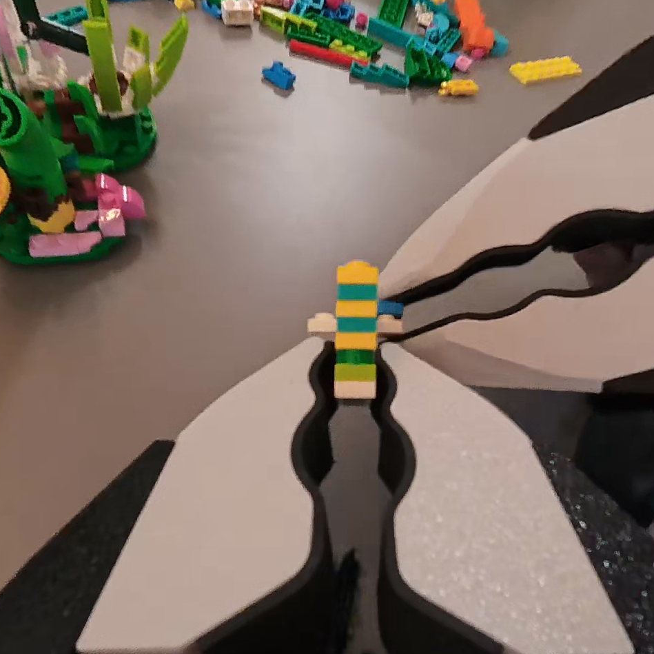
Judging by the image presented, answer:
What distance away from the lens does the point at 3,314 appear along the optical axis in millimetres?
199

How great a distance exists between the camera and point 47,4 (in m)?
0.33

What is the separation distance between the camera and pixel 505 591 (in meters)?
0.07

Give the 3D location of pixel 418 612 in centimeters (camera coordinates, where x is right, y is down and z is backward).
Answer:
(1.2, 3.6, -6.4)

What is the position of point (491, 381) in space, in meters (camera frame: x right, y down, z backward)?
(0.043, 0.015, -0.139)

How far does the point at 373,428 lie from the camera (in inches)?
7.47

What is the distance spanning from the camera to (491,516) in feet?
0.25

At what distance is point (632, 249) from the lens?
0.18m

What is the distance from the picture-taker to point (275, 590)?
6.6 centimetres

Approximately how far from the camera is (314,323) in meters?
0.14

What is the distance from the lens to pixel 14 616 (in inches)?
2.55

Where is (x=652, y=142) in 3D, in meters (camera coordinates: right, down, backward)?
(0.078, -0.041, -0.133)
